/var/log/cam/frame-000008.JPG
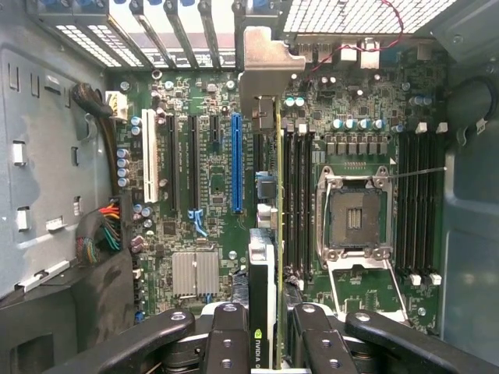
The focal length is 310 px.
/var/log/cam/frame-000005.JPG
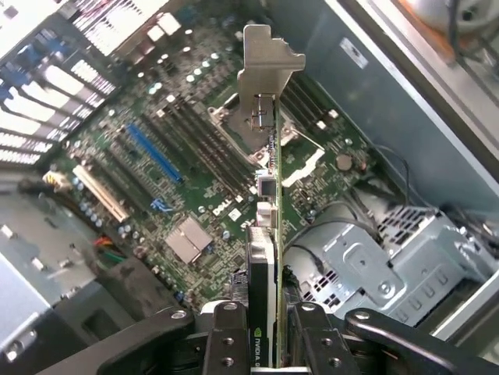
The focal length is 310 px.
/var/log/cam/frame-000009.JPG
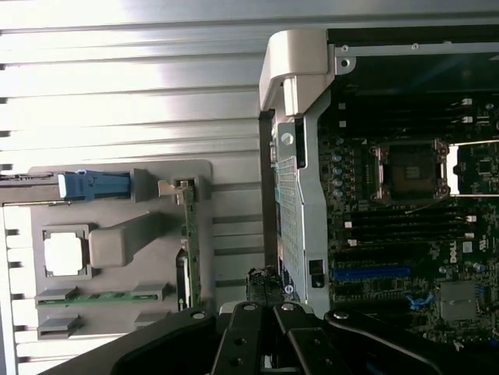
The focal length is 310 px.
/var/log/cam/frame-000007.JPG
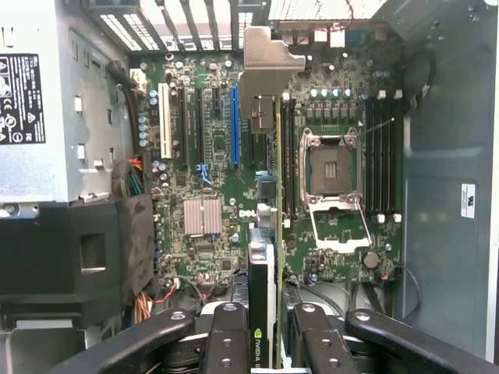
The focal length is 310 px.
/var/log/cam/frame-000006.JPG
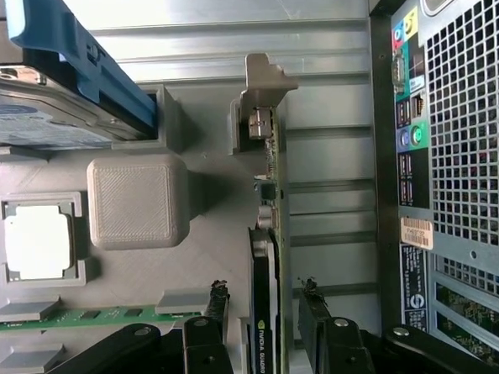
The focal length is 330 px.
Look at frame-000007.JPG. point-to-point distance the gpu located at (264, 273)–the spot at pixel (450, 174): 26.0 centimetres
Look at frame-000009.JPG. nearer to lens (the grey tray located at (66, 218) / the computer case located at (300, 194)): The computer case
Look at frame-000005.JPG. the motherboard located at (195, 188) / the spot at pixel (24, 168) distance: 20.1 centimetres
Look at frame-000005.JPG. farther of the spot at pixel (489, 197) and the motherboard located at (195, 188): The motherboard located at (195, 188)
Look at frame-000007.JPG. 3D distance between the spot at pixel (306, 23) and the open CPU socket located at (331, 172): 17.0 centimetres
